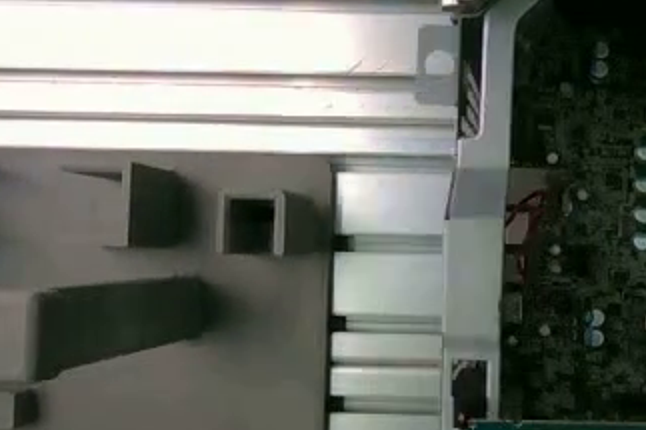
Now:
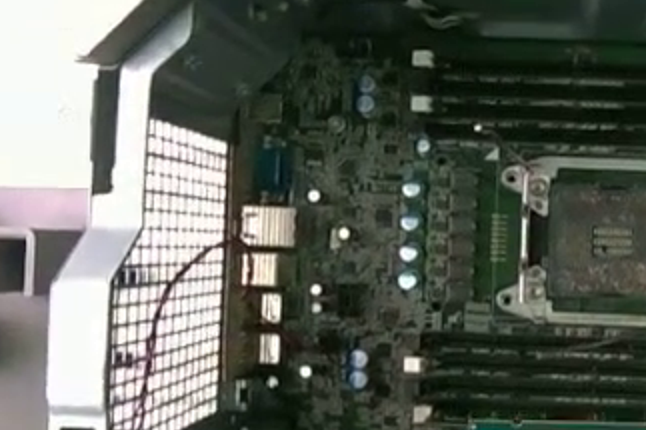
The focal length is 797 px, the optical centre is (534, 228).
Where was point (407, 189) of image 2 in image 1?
[641, 152]
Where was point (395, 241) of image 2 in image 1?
[624, 203]
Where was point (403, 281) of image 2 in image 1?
[637, 242]
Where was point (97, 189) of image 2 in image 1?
[462, 132]
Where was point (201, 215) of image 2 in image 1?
hidden
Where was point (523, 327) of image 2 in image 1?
out of view
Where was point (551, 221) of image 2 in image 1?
out of view
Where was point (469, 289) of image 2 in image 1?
out of view
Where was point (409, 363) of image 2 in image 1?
out of view
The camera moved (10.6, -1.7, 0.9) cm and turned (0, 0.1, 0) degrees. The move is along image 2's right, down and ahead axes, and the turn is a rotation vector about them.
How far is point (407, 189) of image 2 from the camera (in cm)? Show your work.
Match in image 1: (641, 152)
Lens distortion: small
Corrected for the turn = (641, 152) rotated by (0, -0.1, 0) degrees = (640, 152)
Parallax in x = 640 - 407 = 233 px
Pixels from centre = 640 - 534 = 106 px
Depth = (focal length · move right - pixels from centre · move ahead) / parallax = (797 · 10.6 - 106 · 0.9) / 233 = (8448.2 - 95.4) / 233 = 8352.8 / 233 = 35.8 cm
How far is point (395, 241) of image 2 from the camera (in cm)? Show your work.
Match in image 1: (624, 203)
Lens distortion: small
Corrected for the turn = (624, 203) rotated by (0, -0.1, 0) degrees = (623, 203)
Parallax in x = 623 - 395 = 228 px
Pixels from centre = 623 - 534 = 89 px
Depth = (focal length · move right - pixels from centre · move ahead) / parallax = (797 · 10.6 - 89 · 0.9) / 228 = (8448.2 - 80.1) / 228 = 8368.1 / 228 = 36.7 cm
